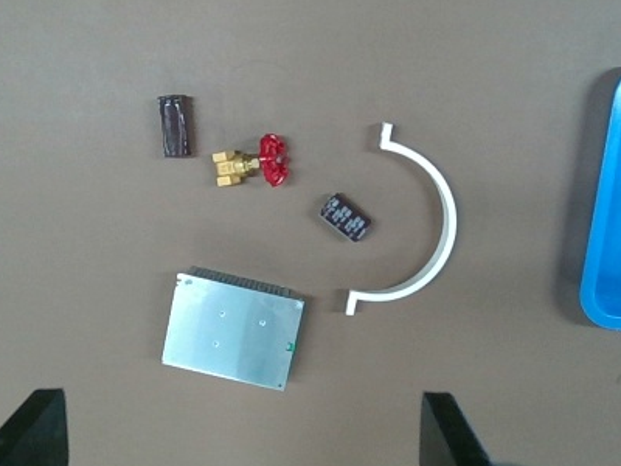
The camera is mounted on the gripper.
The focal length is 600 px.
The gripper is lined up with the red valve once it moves 0.003 m to the right and 0.062 m up.
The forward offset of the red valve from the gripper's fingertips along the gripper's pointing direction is 0.424 m.
